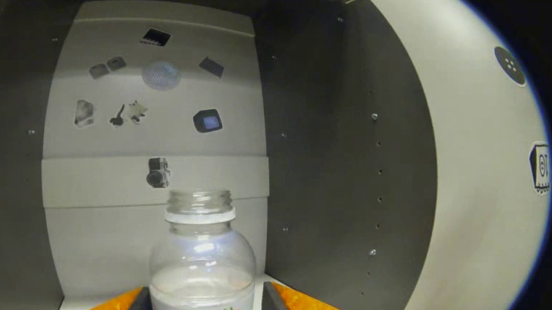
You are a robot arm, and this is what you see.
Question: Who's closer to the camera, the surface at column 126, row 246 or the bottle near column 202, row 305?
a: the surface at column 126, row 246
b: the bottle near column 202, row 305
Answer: b

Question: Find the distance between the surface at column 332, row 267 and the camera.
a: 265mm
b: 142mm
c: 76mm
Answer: a

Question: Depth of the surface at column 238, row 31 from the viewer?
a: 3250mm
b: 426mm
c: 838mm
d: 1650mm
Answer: b

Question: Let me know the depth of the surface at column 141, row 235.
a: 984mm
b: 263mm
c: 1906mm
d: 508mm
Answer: b

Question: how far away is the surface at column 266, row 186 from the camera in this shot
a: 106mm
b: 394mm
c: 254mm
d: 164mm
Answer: b

